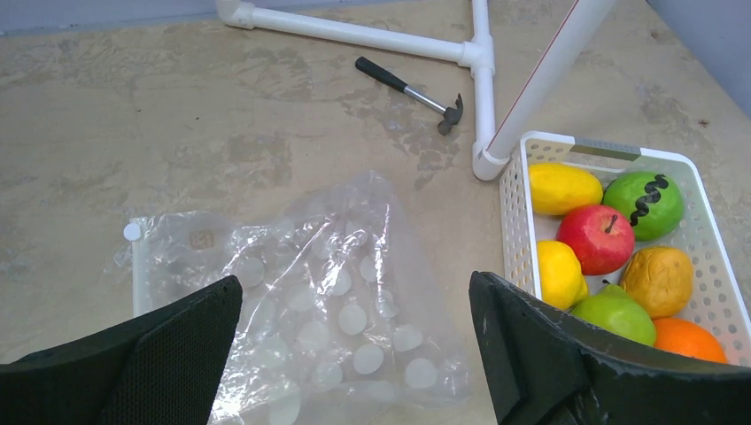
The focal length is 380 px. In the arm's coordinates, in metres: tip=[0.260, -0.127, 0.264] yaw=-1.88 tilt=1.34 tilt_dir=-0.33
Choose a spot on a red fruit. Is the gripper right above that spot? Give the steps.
Red fruit: pixel (595, 230)
Spot straight below the gripper: (341, 363)
Offset right in the picture: about 0.254 m
Offset up in the picture: about 0.125 m
Picture right, in the arm's axes = (cos(yaw), sin(yaw)) = (cos(-1.88), sin(-1.88)) = (-0.304, -0.953)
Picture up, in the arm's axes = (-sin(yaw), cos(yaw)) = (0.953, -0.304)
Move = offset right * picture right + offset up * picture up = 0.254 * (-0.304, -0.953) + 0.125 * (0.953, -0.304) = (0.042, -0.280) m
Target = tip + move = (0.260, -0.127) + (0.042, -0.280) = (0.302, -0.407) m
Length of the move = sqrt(0.042^2 + (-0.280)^2) = 0.283 m
Lined up (within 0.02 m)? 0.283 >= 0.02, so no
